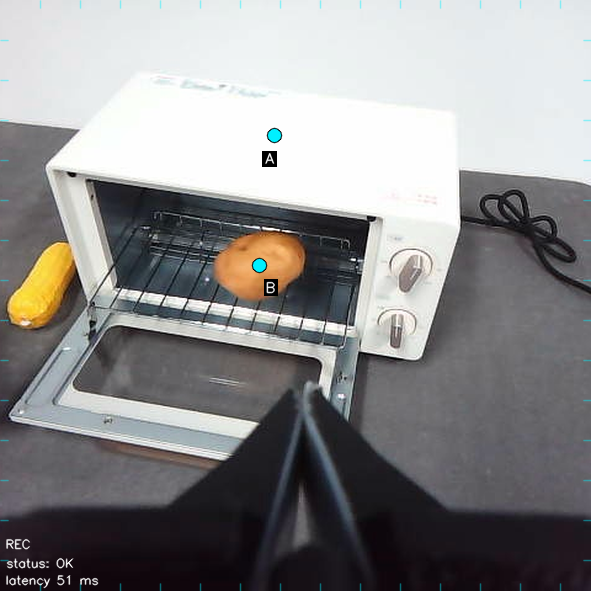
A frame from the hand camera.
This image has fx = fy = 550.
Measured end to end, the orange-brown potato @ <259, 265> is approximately 8.8 centimetres.
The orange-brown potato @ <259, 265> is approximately 6.3 centimetres in width.
